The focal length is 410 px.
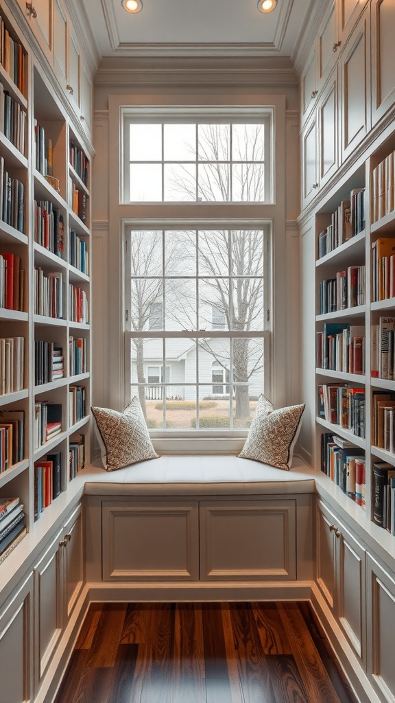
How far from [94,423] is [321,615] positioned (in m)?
1.72

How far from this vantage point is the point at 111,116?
9.24 feet

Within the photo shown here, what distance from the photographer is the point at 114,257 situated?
9.37 ft

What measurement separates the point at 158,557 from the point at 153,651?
45 centimetres

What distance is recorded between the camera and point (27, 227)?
164cm

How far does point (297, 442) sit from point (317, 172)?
5.69 feet

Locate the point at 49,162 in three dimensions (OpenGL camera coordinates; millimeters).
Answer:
(-770, 980, -2135)

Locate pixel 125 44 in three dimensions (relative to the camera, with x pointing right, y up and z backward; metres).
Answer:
(-0.46, 1.96, -2.63)

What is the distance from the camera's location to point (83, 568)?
89.8 inches

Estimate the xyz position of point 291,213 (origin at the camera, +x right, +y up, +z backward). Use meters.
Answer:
(0.65, 0.96, -2.87)

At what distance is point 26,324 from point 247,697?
1759 mm

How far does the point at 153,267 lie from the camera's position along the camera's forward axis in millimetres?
2949

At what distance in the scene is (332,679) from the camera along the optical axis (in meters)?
1.76

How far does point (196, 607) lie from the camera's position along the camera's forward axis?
2.25 metres

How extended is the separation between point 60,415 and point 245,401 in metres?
1.31

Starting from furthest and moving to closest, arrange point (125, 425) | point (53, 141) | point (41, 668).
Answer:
point (125, 425) → point (53, 141) → point (41, 668)

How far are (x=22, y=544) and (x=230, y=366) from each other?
1.77 meters

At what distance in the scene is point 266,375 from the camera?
2.92 m

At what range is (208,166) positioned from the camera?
2.96m

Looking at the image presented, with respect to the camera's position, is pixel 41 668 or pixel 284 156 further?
pixel 284 156

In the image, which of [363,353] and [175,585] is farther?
[175,585]

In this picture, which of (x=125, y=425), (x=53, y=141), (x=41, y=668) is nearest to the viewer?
(x=41, y=668)
